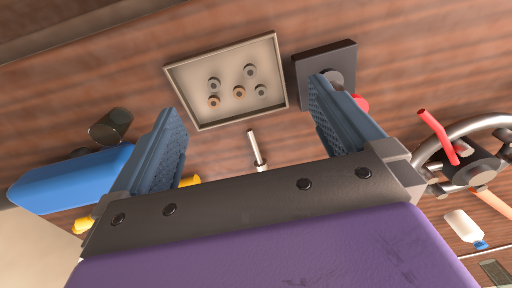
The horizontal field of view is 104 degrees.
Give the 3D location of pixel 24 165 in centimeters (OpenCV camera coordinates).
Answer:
(-59.1, 5.5, 51.9)

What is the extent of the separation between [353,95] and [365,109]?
0.029 meters

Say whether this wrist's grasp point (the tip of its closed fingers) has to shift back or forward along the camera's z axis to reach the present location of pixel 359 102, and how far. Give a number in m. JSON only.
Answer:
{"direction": "forward", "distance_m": 0.135}

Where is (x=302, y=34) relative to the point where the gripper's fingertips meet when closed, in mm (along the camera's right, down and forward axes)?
(92, -169, 212)

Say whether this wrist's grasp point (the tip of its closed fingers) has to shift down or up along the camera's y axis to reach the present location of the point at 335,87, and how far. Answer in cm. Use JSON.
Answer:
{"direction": "up", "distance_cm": 6.5}

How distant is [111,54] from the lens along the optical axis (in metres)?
0.366

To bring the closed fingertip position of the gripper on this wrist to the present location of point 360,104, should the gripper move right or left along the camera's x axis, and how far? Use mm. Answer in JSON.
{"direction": "right", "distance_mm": 157}

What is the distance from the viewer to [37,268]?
4.595 ft

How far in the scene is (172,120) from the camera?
0.136 meters

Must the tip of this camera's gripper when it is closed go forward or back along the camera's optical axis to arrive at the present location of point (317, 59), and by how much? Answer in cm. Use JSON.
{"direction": "forward", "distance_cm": 20.4}

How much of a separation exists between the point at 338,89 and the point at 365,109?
55 mm

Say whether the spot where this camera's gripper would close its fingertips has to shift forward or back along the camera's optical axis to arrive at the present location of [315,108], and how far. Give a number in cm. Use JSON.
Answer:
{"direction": "back", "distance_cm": 2.0}

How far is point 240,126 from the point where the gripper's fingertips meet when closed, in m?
0.332

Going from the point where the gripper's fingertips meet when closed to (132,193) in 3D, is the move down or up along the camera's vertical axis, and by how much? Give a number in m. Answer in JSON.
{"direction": "down", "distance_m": 0.048}

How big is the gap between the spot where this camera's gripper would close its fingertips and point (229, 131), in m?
0.342

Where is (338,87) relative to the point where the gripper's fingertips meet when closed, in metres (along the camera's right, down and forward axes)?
(0.142, -0.065, 0.178)

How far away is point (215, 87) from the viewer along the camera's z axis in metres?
0.394

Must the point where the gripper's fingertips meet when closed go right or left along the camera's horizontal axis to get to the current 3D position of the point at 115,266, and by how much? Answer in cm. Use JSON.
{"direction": "left", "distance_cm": 2.8}

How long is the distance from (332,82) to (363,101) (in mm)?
78

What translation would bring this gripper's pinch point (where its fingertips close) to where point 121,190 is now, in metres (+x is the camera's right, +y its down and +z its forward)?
(-0.050, 0.047, -0.061)
